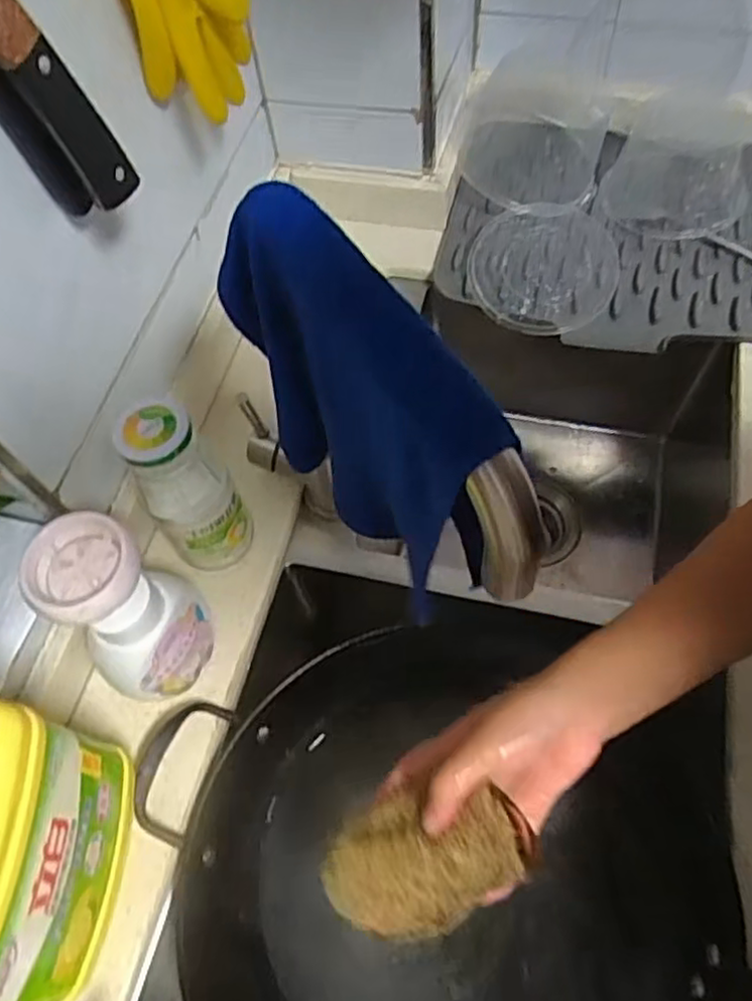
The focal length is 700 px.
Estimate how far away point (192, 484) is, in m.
0.480
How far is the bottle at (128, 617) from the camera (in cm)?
46.2
